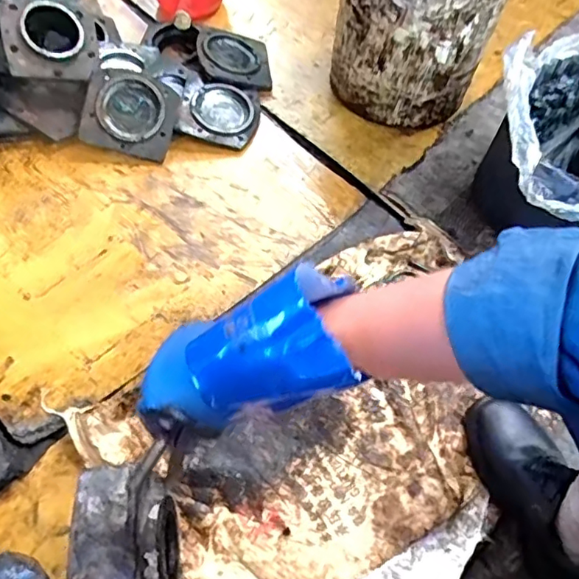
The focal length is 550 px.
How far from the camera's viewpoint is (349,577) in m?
0.64

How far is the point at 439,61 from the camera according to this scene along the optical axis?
90.1 cm

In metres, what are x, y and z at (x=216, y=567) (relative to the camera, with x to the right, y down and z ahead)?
(-0.085, 0.327, 0.641)

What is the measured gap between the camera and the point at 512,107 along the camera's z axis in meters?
0.79

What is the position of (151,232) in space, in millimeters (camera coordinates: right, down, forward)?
(-230, -95, 908)

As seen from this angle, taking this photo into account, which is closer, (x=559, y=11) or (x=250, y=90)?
(x=250, y=90)

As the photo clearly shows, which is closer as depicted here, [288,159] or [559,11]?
[288,159]

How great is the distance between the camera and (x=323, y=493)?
694mm

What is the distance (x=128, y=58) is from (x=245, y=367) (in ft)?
2.94

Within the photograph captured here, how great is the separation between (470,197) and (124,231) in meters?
0.58

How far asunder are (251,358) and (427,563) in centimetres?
45.1

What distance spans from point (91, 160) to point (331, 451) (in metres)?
0.67

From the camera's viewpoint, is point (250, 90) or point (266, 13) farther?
point (266, 13)

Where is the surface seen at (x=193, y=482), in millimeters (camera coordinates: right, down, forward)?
(-121, 244, 688)

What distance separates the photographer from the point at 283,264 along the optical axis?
88.4 cm

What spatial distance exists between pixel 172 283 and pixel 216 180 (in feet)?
0.73

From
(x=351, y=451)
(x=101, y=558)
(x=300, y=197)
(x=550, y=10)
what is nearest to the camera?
(x=101, y=558)

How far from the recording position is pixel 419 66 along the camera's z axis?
2.973ft

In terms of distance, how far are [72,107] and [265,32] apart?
440 mm

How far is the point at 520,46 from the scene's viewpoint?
0.81 meters

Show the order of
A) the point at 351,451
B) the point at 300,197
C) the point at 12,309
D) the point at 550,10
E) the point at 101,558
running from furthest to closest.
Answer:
the point at 550,10, the point at 300,197, the point at 12,309, the point at 351,451, the point at 101,558

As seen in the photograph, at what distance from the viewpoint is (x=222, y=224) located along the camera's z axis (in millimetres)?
922

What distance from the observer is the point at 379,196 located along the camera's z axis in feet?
3.07
